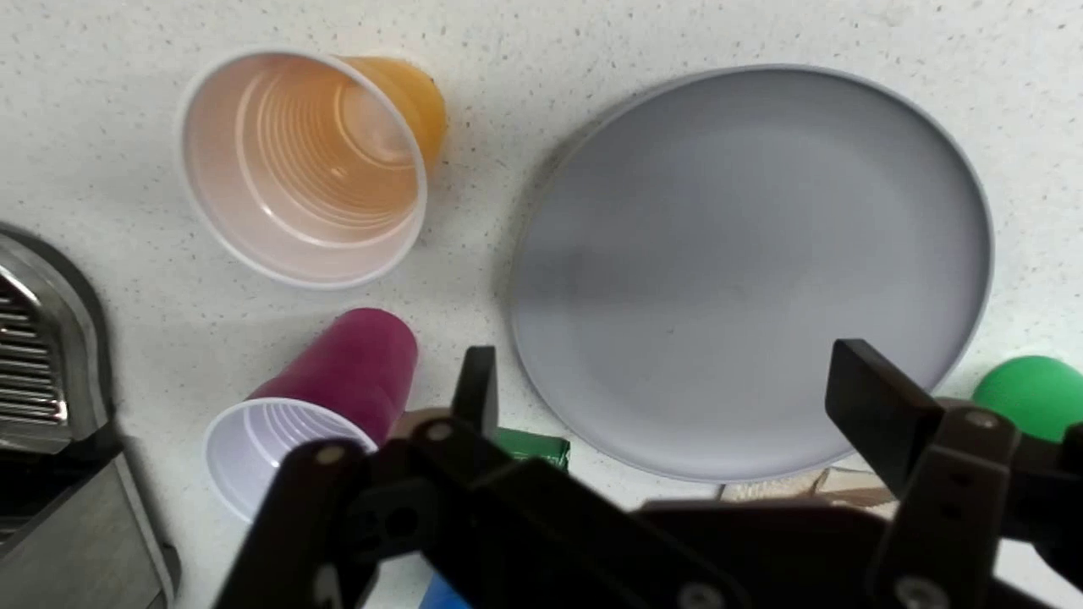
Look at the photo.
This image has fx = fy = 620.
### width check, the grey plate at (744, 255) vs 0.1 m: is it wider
yes

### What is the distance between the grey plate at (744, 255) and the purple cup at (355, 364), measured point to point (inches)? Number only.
8.7

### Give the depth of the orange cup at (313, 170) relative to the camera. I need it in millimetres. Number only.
283

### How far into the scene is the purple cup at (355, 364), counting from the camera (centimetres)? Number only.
31.6

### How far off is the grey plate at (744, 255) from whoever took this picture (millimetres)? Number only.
351

